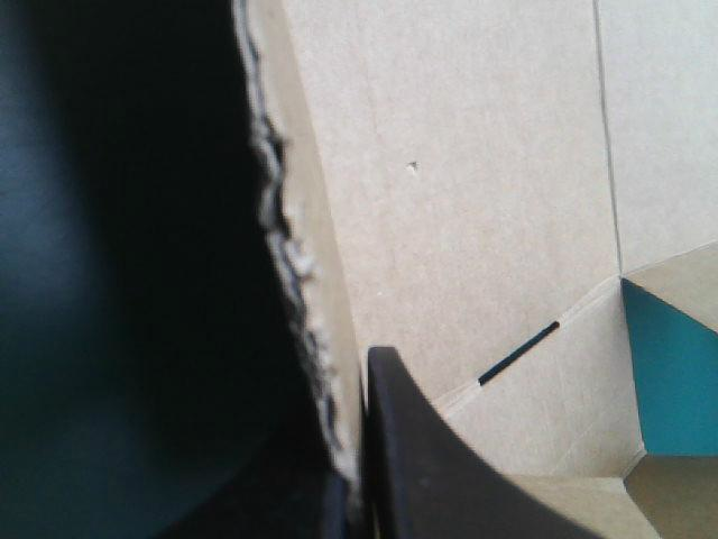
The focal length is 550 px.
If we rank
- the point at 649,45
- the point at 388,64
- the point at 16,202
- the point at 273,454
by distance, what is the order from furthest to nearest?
the point at 649,45
the point at 388,64
the point at 16,202
the point at 273,454

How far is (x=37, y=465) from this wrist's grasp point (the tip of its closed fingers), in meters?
0.091

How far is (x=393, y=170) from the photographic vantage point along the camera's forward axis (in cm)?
20.7

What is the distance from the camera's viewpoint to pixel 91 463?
15.1 centimetres

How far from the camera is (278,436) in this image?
0.083 metres

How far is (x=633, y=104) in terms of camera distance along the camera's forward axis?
293mm

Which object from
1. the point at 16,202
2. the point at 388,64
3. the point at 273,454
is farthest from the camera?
the point at 388,64

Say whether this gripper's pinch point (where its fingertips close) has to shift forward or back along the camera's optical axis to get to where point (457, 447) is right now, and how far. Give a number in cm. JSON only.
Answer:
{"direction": "back", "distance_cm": 4.2}

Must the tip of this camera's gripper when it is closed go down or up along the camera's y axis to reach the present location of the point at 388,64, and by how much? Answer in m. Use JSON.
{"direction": "up", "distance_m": 0.096}

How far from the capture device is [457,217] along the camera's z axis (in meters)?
0.226

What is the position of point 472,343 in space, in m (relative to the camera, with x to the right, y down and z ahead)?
(0.050, 0.043, 0.234)

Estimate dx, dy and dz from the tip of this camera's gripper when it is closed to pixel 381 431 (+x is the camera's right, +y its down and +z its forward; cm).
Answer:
(0.3, -0.3, -3.6)

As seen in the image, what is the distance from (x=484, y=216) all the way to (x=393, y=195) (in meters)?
0.049

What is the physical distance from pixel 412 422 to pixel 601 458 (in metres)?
0.250

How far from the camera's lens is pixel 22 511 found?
0.143 m

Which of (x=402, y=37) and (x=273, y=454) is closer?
(x=273, y=454)

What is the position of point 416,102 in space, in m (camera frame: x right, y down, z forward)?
(0.024, -0.053, 0.212)

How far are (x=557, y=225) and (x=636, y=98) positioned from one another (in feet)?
0.301

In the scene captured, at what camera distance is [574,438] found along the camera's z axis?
10.85 inches

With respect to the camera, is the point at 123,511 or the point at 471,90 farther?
the point at 471,90

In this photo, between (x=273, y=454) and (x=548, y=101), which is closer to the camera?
(x=273, y=454)

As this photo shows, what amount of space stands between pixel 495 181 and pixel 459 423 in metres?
0.103

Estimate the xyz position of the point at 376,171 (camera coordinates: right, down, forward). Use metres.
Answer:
(0.008, -0.026, 0.203)

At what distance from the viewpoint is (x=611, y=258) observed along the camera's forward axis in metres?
0.288

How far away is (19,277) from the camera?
141 millimetres

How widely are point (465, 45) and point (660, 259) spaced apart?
17.9 cm

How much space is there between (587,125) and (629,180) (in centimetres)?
4.5
